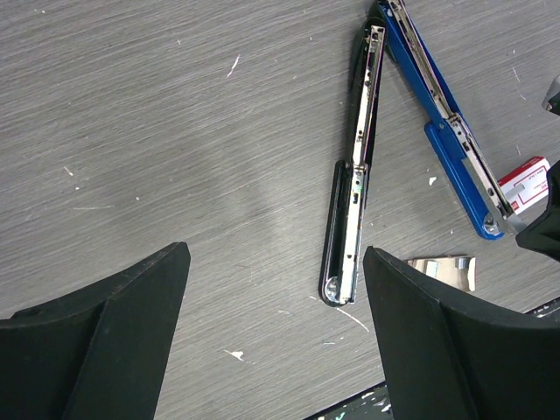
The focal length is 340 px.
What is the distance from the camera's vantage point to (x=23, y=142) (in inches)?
12.37

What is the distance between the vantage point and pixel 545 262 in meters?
0.402

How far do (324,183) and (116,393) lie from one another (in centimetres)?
29.6

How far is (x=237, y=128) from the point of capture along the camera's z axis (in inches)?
13.43

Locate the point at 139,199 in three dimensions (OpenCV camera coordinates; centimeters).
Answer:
(-13.7, -1.2, 33.2)

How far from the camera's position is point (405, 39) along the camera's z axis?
0.333 metres

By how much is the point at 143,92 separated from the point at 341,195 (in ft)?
0.712

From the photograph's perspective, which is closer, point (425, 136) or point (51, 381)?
point (51, 381)

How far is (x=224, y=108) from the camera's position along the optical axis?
0.338 metres

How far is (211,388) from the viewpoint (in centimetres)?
35.5

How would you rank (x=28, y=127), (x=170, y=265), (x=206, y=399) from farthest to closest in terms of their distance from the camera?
(x=206, y=399)
(x=28, y=127)
(x=170, y=265)

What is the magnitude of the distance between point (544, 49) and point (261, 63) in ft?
1.057

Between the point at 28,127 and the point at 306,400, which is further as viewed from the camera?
the point at 306,400

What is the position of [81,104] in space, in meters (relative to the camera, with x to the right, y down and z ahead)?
(-0.186, -0.100, 0.319)

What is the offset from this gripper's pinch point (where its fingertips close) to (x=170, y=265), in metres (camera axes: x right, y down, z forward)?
(-0.038, 0.003, -0.025)

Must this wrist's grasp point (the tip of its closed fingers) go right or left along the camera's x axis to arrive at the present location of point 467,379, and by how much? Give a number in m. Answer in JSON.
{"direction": "right", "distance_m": 0.040}

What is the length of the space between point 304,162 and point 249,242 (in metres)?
0.099

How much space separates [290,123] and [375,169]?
103mm

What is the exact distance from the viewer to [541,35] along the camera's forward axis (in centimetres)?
38.1

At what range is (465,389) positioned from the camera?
0.069 metres

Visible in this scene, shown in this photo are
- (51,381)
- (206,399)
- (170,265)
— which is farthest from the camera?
(206,399)

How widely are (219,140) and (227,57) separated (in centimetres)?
8.2

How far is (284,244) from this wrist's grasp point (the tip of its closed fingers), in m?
0.207

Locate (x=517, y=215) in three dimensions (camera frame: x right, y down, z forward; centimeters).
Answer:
(24.8, 0.5, 35.4)

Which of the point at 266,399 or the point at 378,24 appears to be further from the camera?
the point at 266,399

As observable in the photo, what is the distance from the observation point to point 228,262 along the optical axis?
349 mm

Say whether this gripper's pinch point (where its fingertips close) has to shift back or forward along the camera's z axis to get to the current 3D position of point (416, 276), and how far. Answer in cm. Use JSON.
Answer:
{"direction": "back", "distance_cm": 4.4}
